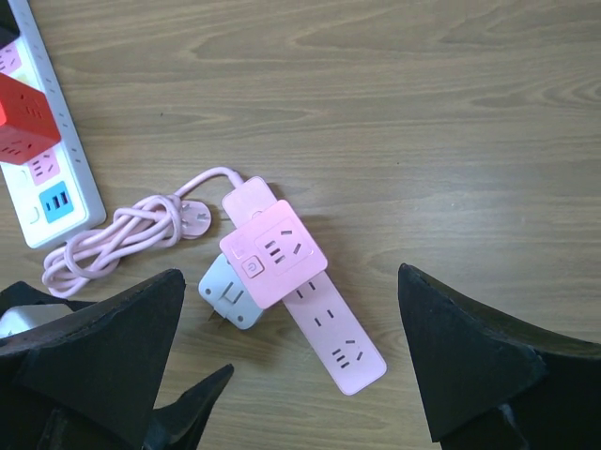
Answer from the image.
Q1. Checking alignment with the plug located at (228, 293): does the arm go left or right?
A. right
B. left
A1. B

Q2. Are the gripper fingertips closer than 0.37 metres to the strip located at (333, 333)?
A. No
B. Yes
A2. B

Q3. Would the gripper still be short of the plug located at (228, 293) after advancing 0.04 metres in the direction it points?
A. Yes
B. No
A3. A

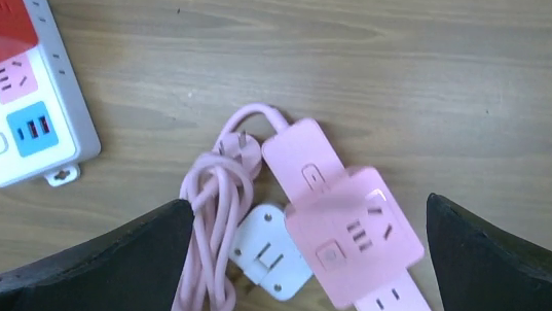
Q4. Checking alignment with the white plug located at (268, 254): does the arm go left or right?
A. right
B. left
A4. B

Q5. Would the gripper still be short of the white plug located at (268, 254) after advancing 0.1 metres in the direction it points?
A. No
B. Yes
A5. A

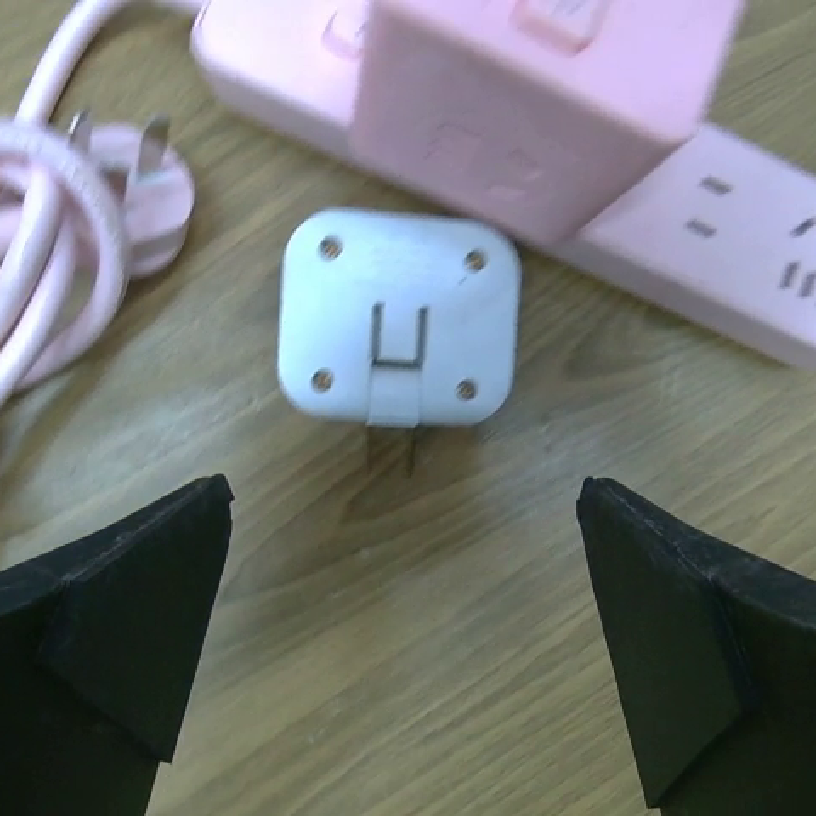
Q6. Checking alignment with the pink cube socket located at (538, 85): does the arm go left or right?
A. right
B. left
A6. A

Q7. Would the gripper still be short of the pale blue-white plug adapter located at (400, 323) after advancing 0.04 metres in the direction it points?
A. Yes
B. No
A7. A

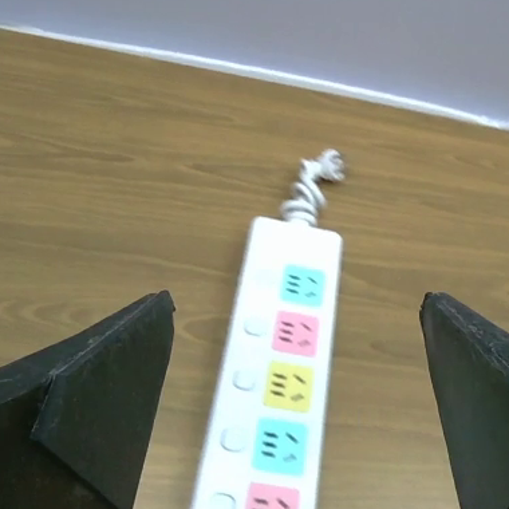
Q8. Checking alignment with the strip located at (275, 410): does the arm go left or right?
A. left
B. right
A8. A

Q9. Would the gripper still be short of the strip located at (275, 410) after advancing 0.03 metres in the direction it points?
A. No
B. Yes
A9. B

